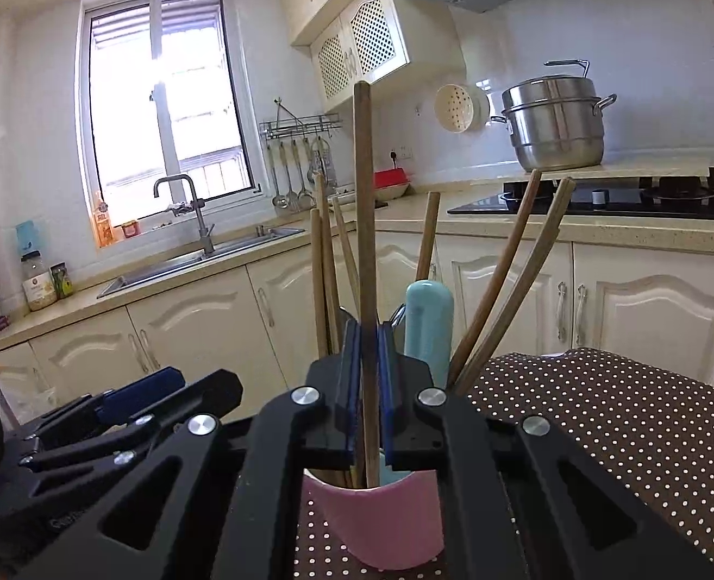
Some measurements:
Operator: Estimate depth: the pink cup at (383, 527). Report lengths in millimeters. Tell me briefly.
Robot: Along the camera's viewing axis, the pink cup at (383, 527) is 149 millimeters out.
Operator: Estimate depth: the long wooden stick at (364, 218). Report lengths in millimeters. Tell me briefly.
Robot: Along the camera's viewing axis, the long wooden stick at (364, 218) is 116 millimeters out.
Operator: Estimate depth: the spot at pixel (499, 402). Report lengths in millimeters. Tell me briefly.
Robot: Along the camera's viewing axis, the spot at pixel (499, 402) is 308 millimeters out.
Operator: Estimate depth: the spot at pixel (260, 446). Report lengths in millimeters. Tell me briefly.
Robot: Along the camera's viewing axis, the spot at pixel (260, 446) is 66 millimeters out.
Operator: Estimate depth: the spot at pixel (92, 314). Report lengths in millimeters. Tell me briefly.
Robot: Along the camera's viewing axis, the spot at pixel (92, 314) is 822 millimeters out.
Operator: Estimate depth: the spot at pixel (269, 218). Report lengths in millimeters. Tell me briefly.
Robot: Along the camera's viewing axis, the spot at pixel (269, 218) is 1629 millimeters out.
